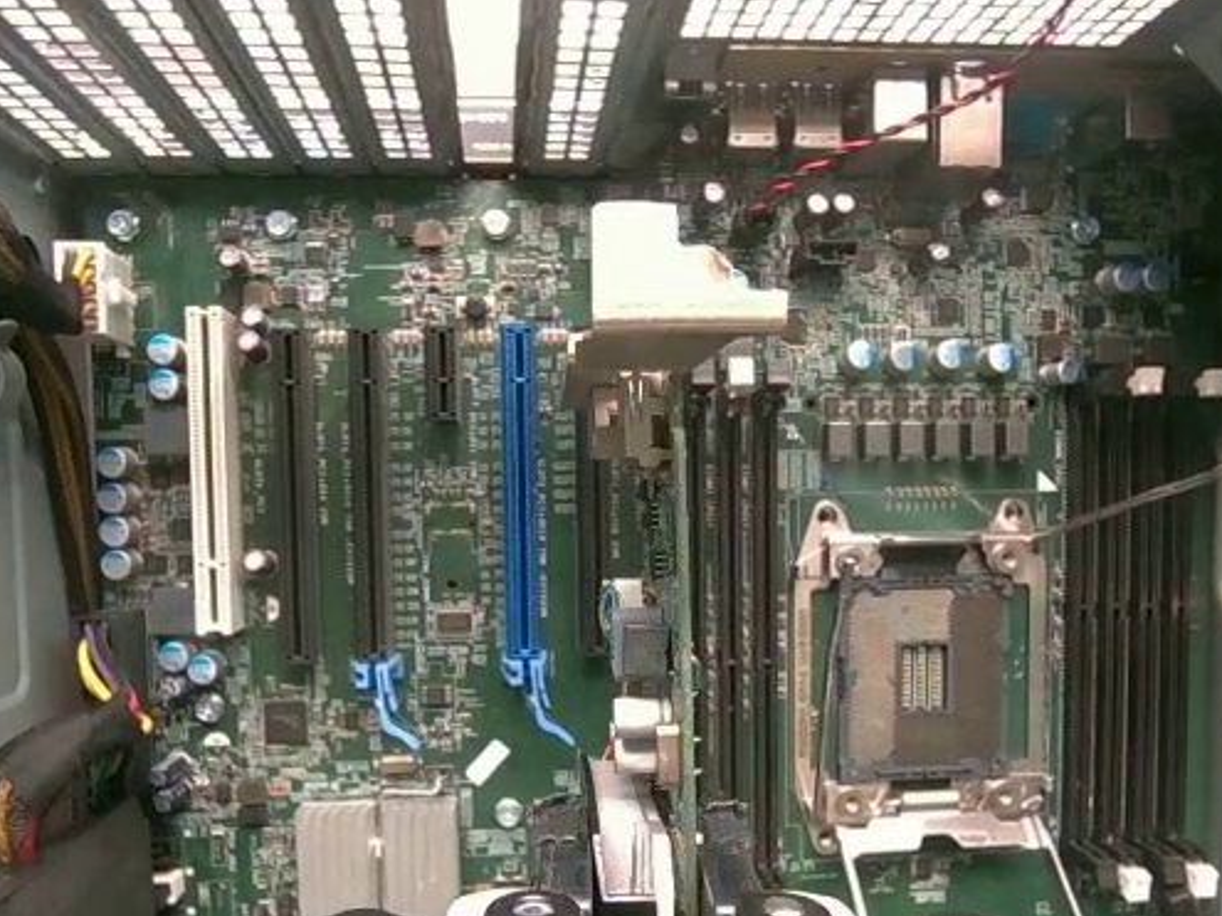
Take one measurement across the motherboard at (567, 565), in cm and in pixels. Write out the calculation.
Physical size ≈ 27.0 cm
Edges: (103, 561), (1061, 570)
Size in pixels = √((1061 - 103)² + (570 - 561)²) = 958 px
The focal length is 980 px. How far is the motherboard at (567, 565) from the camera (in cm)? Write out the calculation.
Depth = focal length × physical size / size in pixels = 980 × 27.0 / 958 = 27.6 cm
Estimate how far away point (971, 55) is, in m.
0.243
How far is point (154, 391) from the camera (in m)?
0.257
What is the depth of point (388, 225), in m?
0.266
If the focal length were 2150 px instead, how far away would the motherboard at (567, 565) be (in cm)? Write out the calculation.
Depth = focal length × physical size / size in pixels = 2150 × 27.0 / 958 = 60.6 cm
